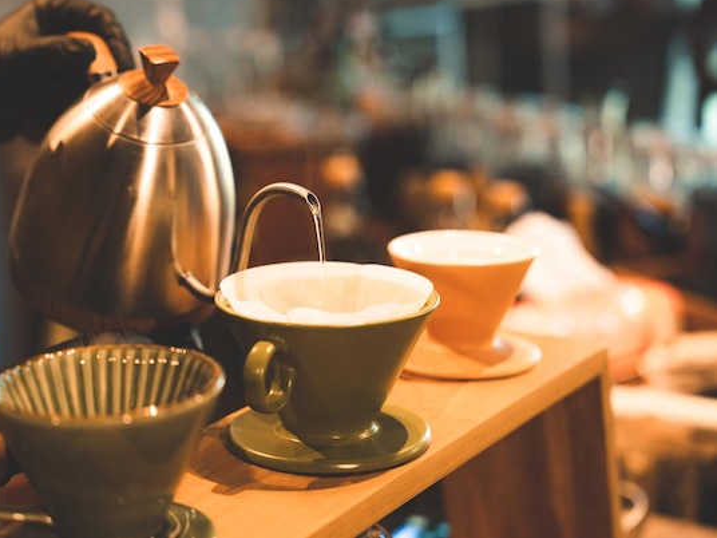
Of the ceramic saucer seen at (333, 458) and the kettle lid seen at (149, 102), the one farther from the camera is the kettle lid.
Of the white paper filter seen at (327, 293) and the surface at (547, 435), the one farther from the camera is the surface at (547, 435).
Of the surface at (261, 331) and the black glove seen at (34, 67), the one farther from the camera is the black glove seen at (34, 67).
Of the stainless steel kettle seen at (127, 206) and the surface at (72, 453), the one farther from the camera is the stainless steel kettle seen at (127, 206).
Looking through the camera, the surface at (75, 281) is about 0.856 metres away.
